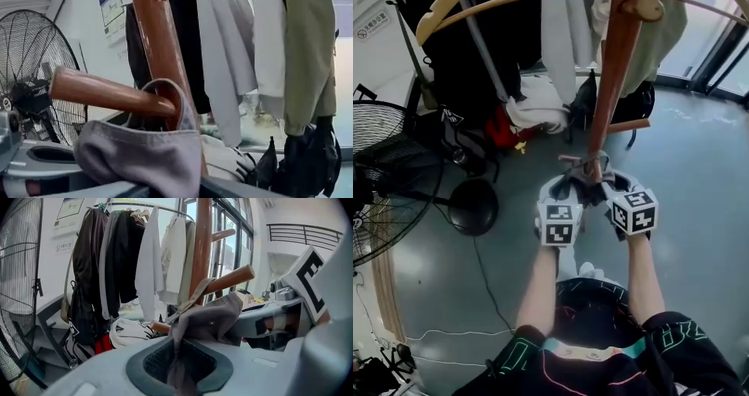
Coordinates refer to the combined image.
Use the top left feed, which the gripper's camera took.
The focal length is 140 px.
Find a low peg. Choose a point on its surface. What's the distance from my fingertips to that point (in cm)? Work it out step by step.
Where the fingertips would meet: pixel (173, 171), depth ≈ 10.7 cm
Low peg: pixel (107, 91), depth ≈ 8.6 cm
Forward = object depth - fingertip depth = 8.6 - 10.7 = -2.1 cm
Right of the fingertips ≈ -4.2 cm
Down from the fingertips ≈ -6.2 cm
Distance = √(forward² + right² + down²) = √((-2.1)² + (-4.2)² + (-6.2)²) = 7.8 cm
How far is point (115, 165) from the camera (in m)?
0.081
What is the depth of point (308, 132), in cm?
53.2
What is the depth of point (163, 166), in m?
0.084
